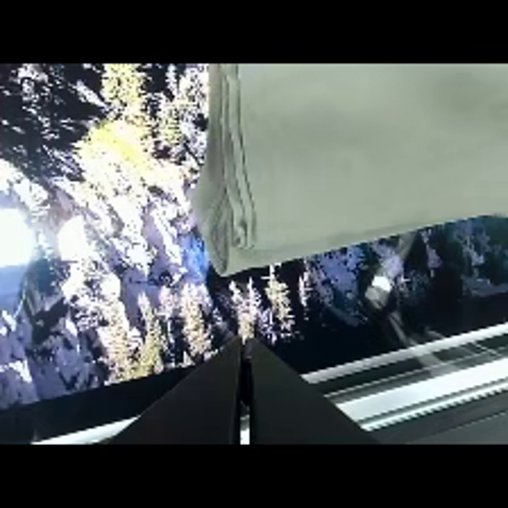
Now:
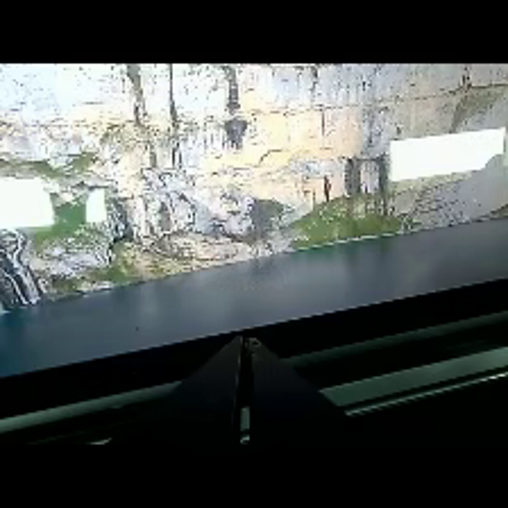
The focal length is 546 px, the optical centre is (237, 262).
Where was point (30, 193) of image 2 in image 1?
[3, 230]
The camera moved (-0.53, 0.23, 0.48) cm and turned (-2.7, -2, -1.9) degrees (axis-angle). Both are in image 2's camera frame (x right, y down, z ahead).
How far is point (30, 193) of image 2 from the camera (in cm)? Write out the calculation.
In image 1: (3, 230)
Lens distortion: small
Corrected for the turn = (3, 230) rotated by (2.7, 2, 1.9) degrees = (26, 197)
Disparity in x = 26 - 30 = -4 px, too small to triangulate
Depth by eye ≈ 43.0 cm
